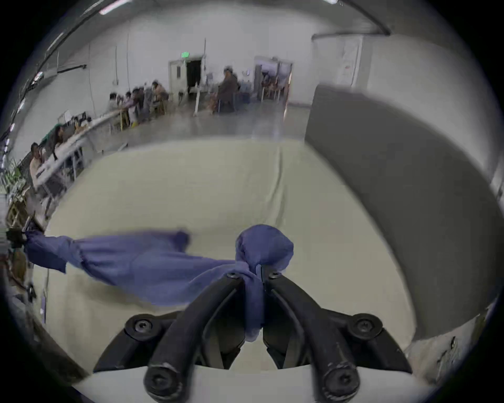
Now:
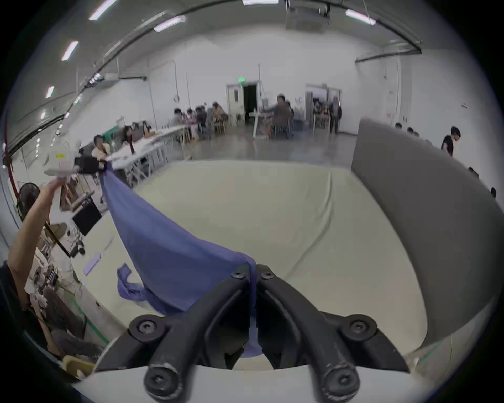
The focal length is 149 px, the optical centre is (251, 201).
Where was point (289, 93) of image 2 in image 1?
[237, 66]
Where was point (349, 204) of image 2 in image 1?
[307, 188]
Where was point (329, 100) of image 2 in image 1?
[279, 73]
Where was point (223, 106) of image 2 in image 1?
[164, 84]
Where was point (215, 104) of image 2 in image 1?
[155, 83]
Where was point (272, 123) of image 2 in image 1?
[216, 97]
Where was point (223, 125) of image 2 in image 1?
[163, 104]
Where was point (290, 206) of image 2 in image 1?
[224, 202]
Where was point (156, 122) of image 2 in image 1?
[95, 111]
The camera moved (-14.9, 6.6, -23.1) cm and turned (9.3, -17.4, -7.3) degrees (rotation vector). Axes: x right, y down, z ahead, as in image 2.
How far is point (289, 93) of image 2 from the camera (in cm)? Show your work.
Same point in image 1: (237, 66)
Lens distortion: too large to triangulate
Depth by eye ≈ 521.5 cm
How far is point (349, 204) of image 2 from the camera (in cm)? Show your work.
Same point in image 1: (307, 188)
Lens distortion: too large to triangulate
Depth by eye ≈ 78.3 cm
